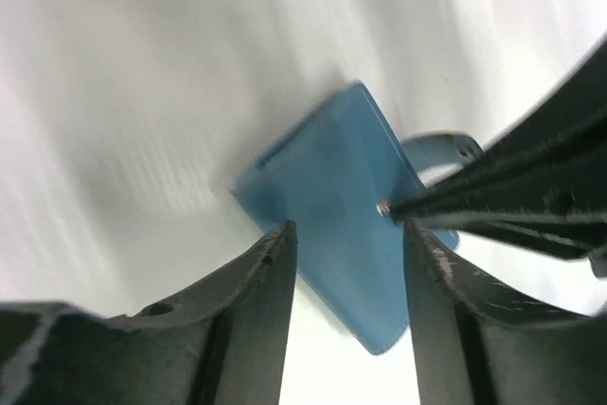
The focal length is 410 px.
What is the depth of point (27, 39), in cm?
12.7
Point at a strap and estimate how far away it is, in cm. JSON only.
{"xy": [433, 150], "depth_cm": 20.5}
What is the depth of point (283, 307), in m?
0.12
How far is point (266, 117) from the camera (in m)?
0.18
